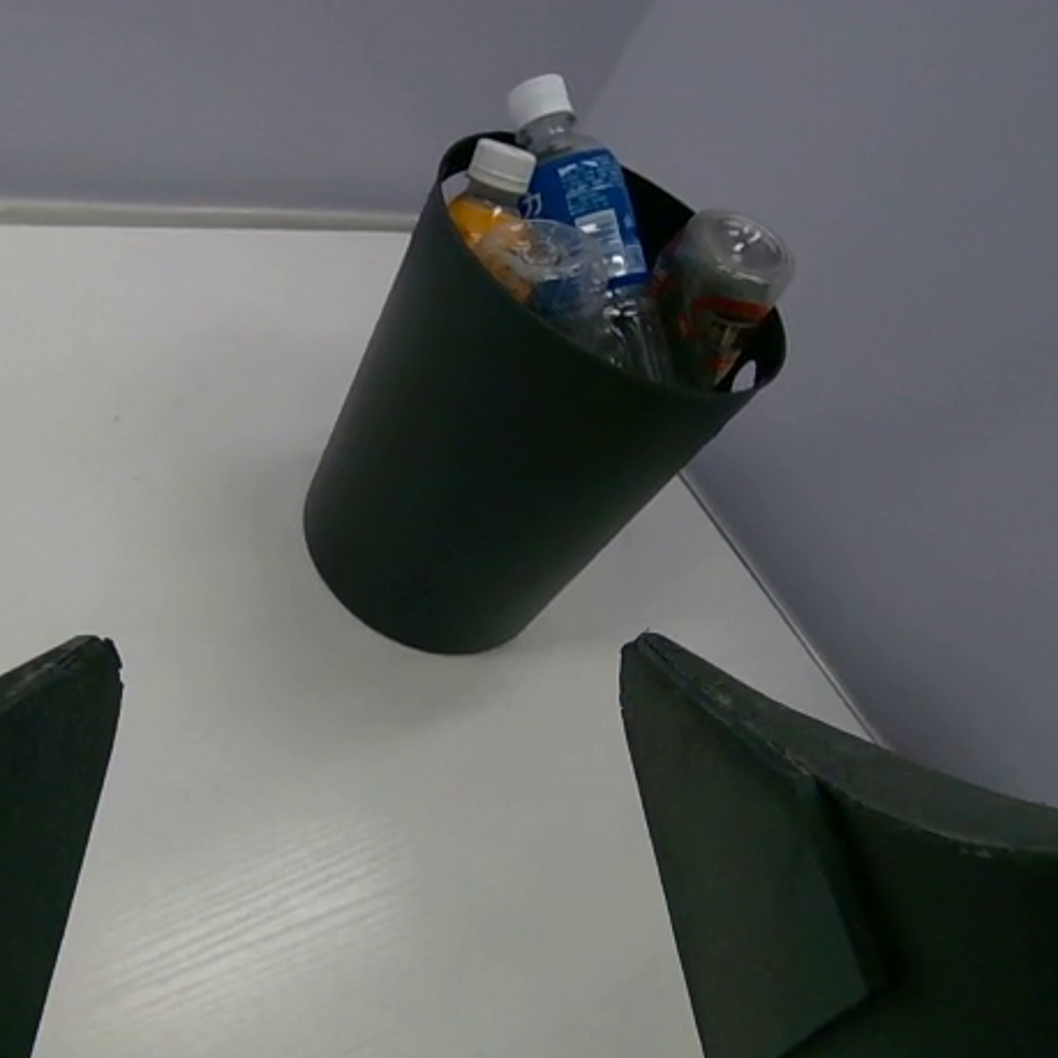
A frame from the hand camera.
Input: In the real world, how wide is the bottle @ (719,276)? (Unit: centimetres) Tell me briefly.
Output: Probably around 5.9 cm.
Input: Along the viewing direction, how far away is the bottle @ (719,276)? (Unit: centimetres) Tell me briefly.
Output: 43.5 cm or so.
